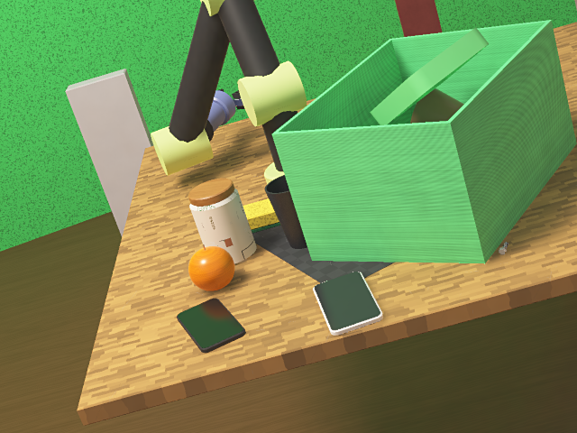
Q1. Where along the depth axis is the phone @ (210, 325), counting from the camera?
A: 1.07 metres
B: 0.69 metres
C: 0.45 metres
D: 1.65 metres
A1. D

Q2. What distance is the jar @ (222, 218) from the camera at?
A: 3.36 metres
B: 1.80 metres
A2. B

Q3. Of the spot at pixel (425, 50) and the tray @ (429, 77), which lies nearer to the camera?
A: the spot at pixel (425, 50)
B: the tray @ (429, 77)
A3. B

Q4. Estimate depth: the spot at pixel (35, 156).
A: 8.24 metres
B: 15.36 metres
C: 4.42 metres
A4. C

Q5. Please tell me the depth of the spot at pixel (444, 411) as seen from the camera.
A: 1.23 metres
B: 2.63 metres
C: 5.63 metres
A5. B

